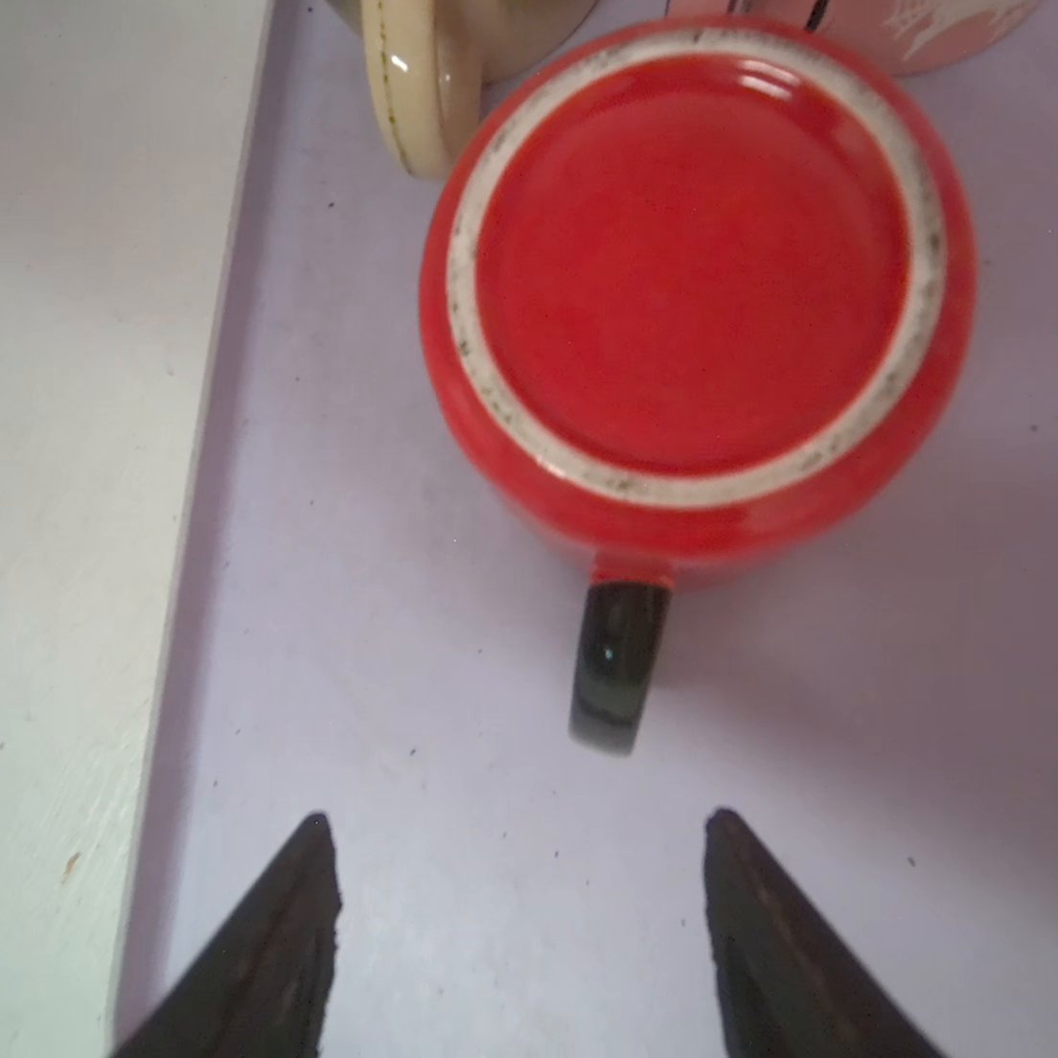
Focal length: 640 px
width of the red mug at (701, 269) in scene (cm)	8.1
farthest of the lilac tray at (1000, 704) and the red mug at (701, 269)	lilac tray
